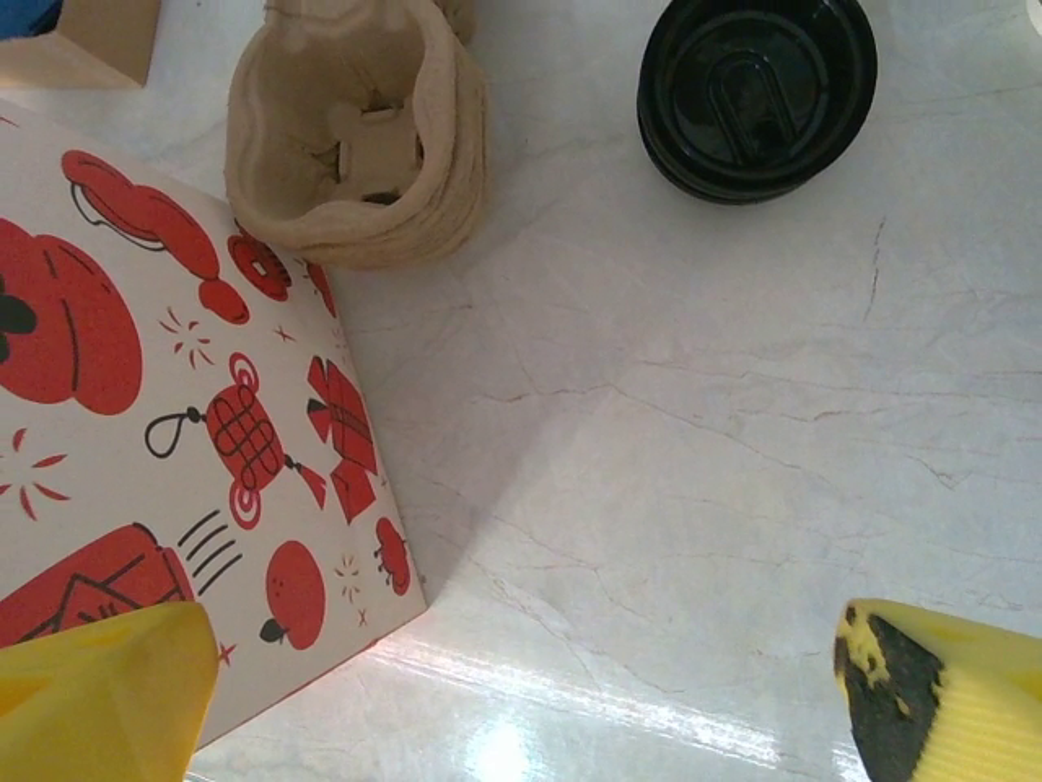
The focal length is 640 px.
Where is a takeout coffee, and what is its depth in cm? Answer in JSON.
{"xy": [757, 90], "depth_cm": 26.7}
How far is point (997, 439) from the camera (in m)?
0.256
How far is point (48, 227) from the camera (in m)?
0.180
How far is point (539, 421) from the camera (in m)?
0.314
